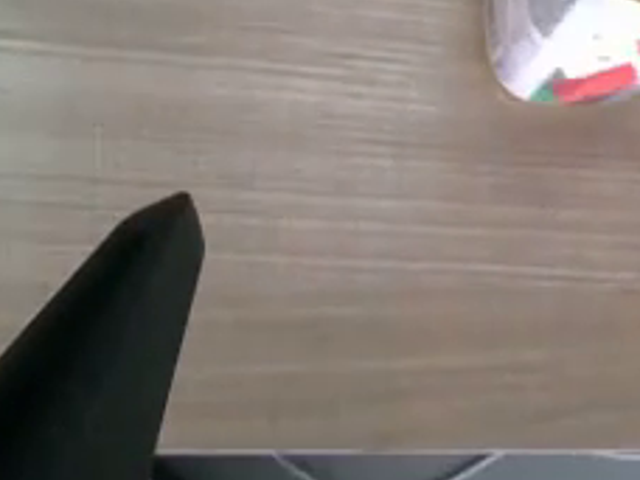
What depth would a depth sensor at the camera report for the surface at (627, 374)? 30.6 cm
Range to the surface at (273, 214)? 30.5 cm
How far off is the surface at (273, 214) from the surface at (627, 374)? 13.3 cm
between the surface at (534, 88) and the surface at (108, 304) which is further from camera the surface at (534, 88)
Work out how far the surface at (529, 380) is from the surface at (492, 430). 2.1 cm
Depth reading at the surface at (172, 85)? 30.7 cm
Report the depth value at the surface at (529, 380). 30.5 cm
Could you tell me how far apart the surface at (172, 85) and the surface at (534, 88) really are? 11.6 cm
